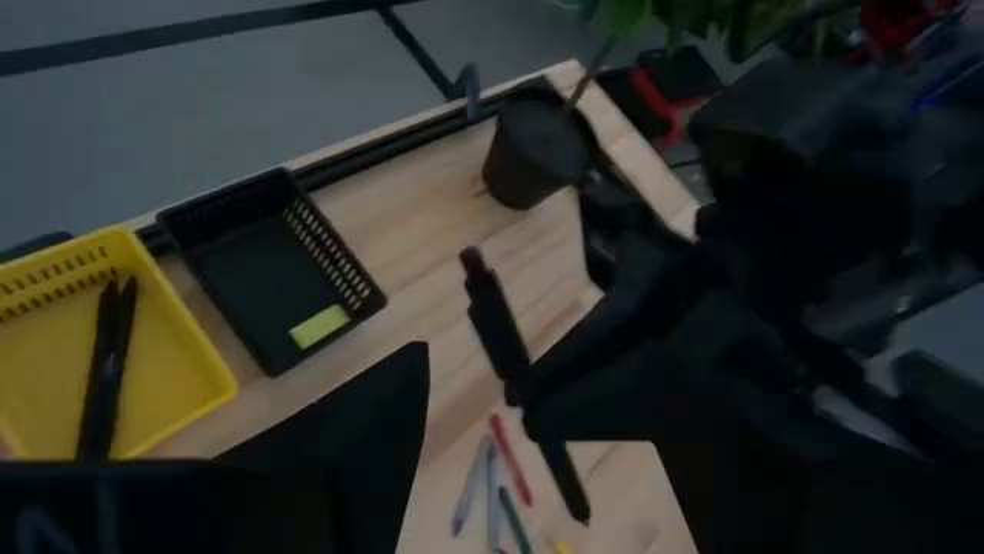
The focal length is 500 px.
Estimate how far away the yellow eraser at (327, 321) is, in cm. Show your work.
True size ≈ 4.9 cm
Endpoints: (295, 341), (345, 311)
Apparent size = √((345 - 295)² + (341 - 311)²) = 58 px
Distance from the camera = focal length · true size / apparent size = 500 · 4.9 / 58 = 42.2 cm
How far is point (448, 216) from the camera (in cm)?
54.7
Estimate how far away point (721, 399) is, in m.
0.076
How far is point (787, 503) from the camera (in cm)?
6.1
